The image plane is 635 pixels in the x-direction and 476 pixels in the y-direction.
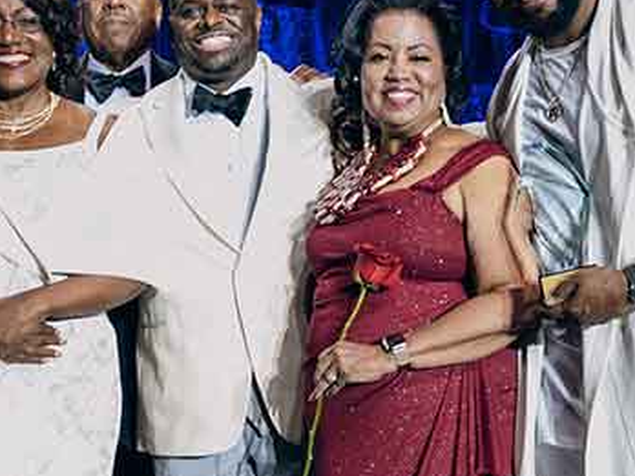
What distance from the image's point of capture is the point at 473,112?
7934mm

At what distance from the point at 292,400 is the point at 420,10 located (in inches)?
30.7

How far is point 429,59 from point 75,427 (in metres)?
0.94

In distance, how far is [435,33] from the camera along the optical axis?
2.84m

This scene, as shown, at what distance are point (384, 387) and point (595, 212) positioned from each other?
481 millimetres

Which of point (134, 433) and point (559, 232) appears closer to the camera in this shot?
point (559, 232)

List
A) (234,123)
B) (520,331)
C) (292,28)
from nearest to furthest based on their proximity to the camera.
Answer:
(520,331), (234,123), (292,28)

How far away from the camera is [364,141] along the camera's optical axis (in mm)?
2963

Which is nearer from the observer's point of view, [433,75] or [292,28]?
[433,75]

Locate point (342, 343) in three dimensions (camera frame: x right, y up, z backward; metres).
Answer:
(0.04, -0.18, -2.60)

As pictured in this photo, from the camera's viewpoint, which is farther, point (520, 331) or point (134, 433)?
point (134, 433)

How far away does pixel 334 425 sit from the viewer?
269 cm

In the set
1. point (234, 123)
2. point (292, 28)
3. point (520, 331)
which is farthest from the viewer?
point (292, 28)

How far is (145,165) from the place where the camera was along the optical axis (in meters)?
3.02

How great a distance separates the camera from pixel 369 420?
2.63 m

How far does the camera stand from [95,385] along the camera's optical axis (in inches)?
113

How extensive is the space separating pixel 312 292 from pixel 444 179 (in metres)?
0.44

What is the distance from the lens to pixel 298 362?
299cm

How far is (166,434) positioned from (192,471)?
9 cm

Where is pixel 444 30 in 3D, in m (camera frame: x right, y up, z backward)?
(0.24, 0.38, -2.87)

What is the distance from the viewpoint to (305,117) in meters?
3.12

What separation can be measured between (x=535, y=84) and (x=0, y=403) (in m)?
1.14

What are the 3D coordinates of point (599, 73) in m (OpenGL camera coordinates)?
(0.49, 0.29, -2.69)
